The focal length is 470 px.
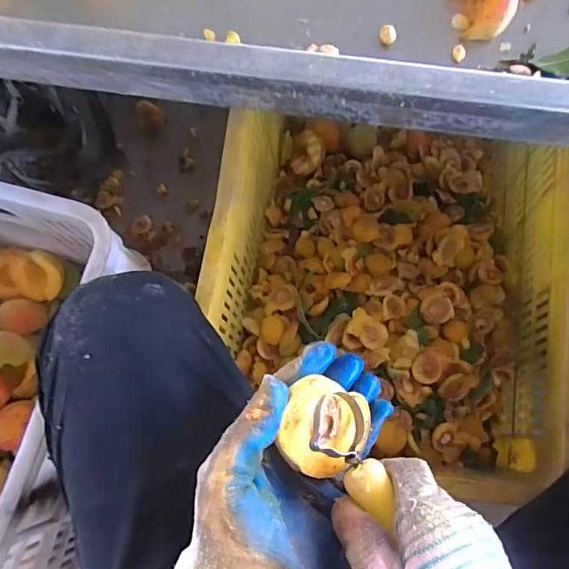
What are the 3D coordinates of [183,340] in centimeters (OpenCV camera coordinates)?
(-7.2, 4.3, 35.1)

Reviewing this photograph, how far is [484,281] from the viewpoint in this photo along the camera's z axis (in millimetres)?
548

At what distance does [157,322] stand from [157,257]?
16.26 inches

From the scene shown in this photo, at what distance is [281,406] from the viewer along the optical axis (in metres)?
0.255

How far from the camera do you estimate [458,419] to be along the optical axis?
1.555ft

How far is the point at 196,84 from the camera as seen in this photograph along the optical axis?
1.280 feet

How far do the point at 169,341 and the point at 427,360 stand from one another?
0.266m

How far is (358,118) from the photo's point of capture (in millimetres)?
376

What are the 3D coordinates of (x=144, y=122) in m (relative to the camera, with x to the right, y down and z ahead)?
(-0.220, -0.256, 0.823)

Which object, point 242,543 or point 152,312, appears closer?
point 242,543

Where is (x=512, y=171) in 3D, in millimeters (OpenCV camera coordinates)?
(308, -150, 623)

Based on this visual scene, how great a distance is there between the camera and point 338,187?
0.672m

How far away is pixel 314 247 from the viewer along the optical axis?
622 mm

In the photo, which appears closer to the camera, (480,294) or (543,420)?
(543,420)

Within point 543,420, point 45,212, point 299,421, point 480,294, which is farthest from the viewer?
point 480,294

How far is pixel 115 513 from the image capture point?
0.303 metres

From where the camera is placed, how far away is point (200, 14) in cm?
43.3

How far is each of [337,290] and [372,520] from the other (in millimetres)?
344

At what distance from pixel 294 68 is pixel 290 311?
304 millimetres

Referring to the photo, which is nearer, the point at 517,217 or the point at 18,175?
the point at 517,217

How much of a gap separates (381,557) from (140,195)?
0.697 metres

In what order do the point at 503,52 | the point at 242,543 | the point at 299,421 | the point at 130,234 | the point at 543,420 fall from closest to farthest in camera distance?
the point at 242,543, the point at 299,421, the point at 503,52, the point at 543,420, the point at 130,234

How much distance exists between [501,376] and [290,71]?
0.403 meters
